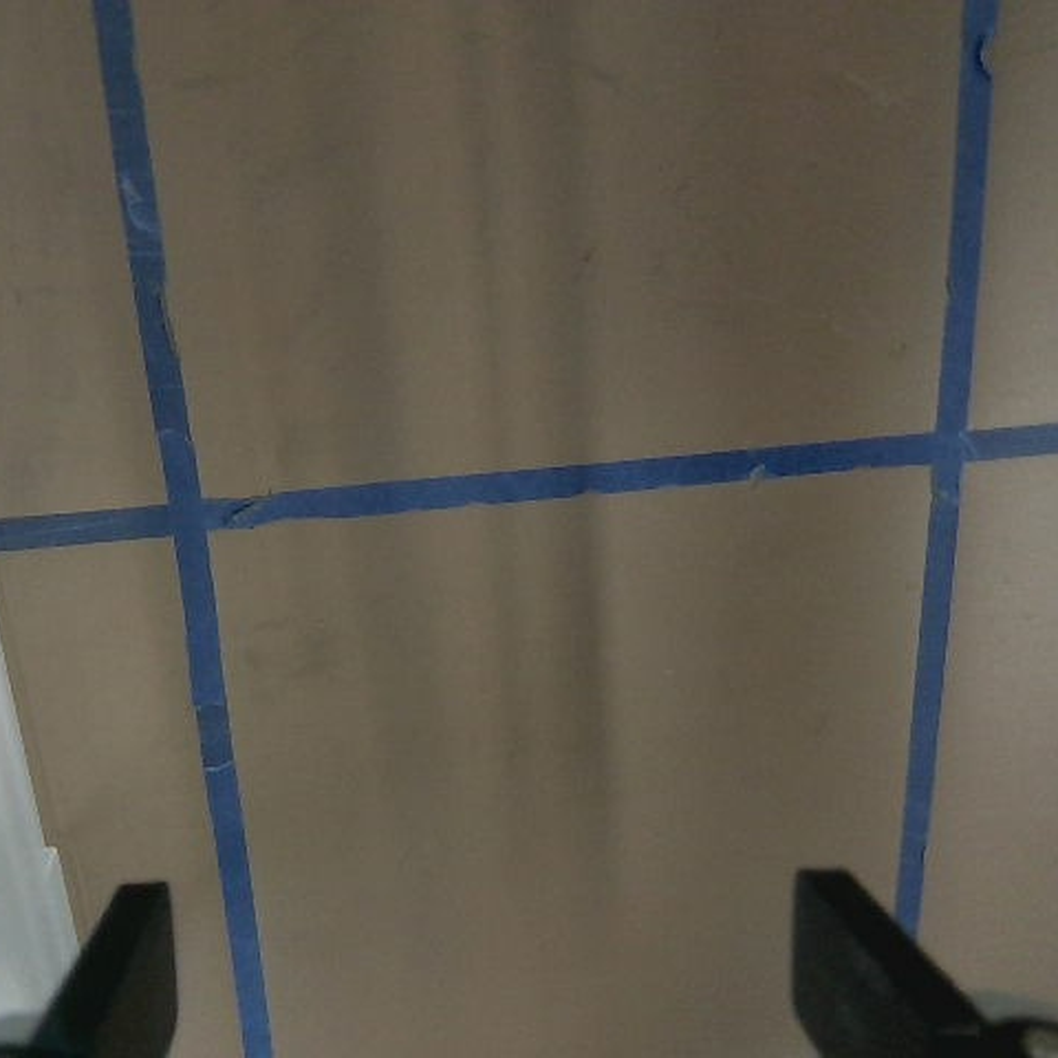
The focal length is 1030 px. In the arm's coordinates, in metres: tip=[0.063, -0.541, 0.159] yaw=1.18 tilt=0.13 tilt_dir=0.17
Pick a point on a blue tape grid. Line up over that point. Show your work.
Blue tape grid: at (576, 481)
Spot straight below the gripper: (399, 597)
Error right in the picture ≈ 0.055 m
Error up in the picture ≈ 0.035 m
Picture right, in the arm's axes = (cos(yaw), sin(yaw)) = (cos(1.18), sin(1.18)) = (0.381, 0.925)
Picture up, in the arm's axes = (-sin(yaw), cos(yaw)) = (-0.925, 0.381)
Move = error right · picture right + error up · picture up = 0.055 · (0.381, 0.925) + 0.035 · (-0.925, 0.381) = (-0.011, 0.064) m
Goal = tip + move = (0.063, -0.541) + (-0.011, 0.064) = (0.052, -0.477) m
Length of the move = √((-0.011)² + 0.064²) = 0.065 m
Lined up before the move (within 0.02 m)? 0.065 ≥ 0.02, so no
